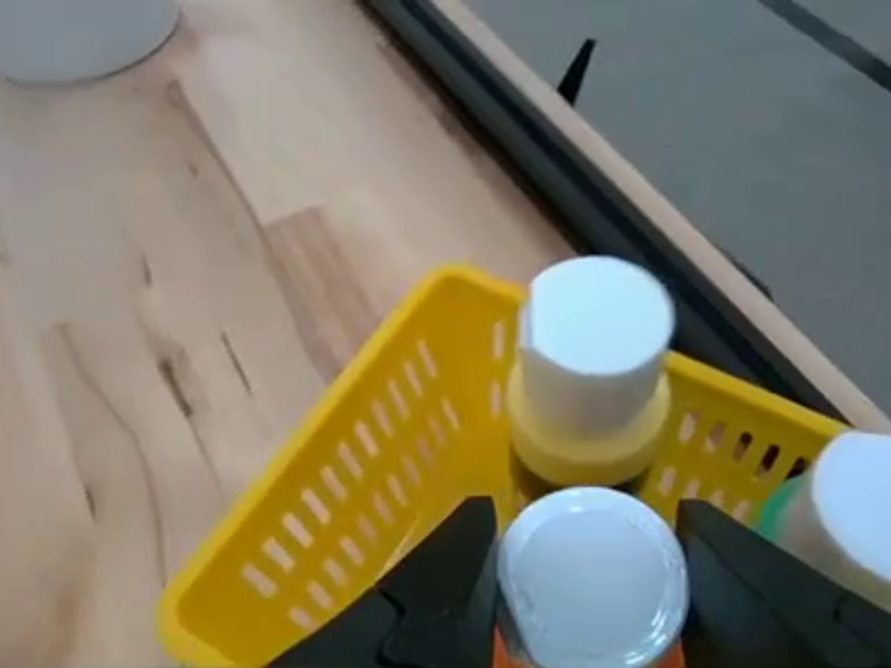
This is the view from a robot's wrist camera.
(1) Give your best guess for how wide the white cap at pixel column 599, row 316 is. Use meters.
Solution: approx. 0.025 meters
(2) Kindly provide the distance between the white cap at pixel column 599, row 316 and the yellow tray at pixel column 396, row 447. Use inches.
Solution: approx. 3.6 inches
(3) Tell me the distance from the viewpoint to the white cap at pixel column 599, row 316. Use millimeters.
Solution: approx. 123 millimeters
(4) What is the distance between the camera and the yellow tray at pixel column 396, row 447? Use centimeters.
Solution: approx. 19.6 centimeters
